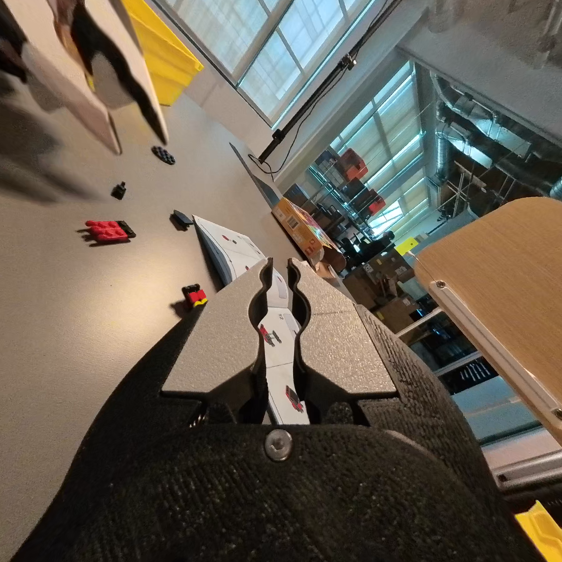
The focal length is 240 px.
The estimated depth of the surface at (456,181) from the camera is 497.4 cm.
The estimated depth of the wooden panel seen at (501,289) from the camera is 35.0 cm.
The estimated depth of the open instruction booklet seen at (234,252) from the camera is 27.4 cm.
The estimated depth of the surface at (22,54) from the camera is 14.1 cm.
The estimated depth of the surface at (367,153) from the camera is 467.9 cm.
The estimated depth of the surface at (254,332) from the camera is 8.3 cm.
